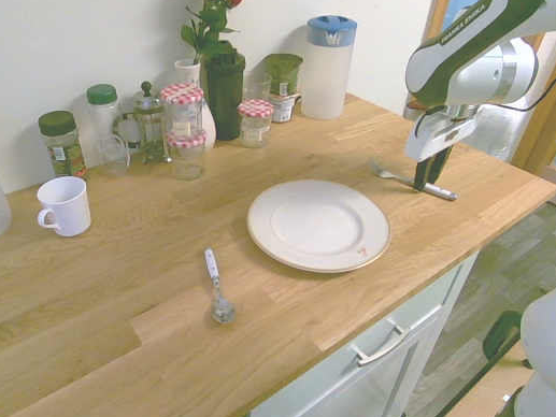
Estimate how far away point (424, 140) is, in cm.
73.4
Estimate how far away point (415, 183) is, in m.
0.86
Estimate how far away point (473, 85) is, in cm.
60.7
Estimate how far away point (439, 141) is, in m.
0.77
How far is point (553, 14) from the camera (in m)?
0.45
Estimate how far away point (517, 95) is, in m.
0.62
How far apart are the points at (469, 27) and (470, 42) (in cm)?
2.0
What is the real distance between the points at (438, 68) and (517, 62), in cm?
11.8
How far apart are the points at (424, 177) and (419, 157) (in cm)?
9.5
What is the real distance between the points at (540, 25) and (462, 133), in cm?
37.7
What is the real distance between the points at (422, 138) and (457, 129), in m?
0.11
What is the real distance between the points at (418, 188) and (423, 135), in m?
0.16
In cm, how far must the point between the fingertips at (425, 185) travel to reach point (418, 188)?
3.0
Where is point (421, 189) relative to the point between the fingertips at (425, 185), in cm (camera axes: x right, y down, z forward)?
-1.9, 0.9, -2.2
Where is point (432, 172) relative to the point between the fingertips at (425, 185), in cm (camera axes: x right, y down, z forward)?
1.5, -2.7, -0.1
